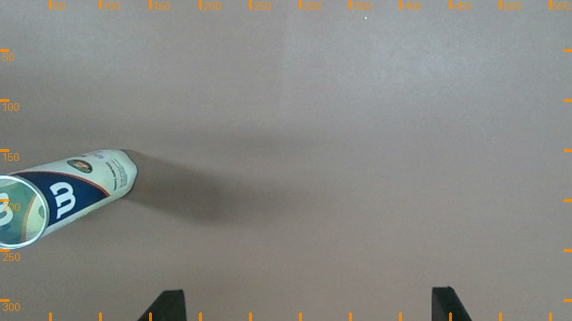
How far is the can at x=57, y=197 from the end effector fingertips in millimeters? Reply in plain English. The can at x=57, y=197 is 391 millimeters away.
